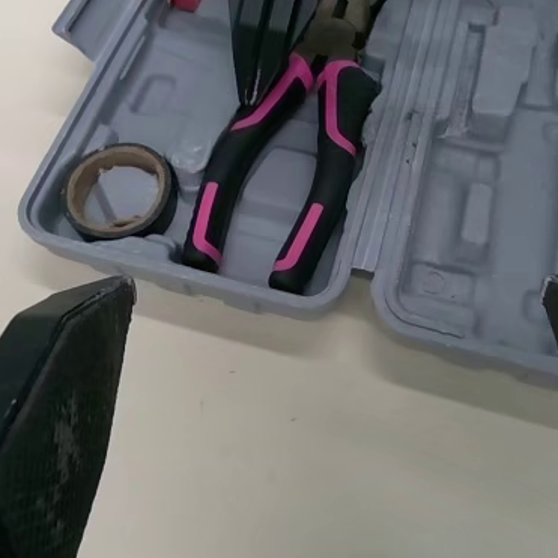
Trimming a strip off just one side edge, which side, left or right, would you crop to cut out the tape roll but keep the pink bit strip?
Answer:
Left.
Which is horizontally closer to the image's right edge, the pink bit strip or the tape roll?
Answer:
The pink bit strip.
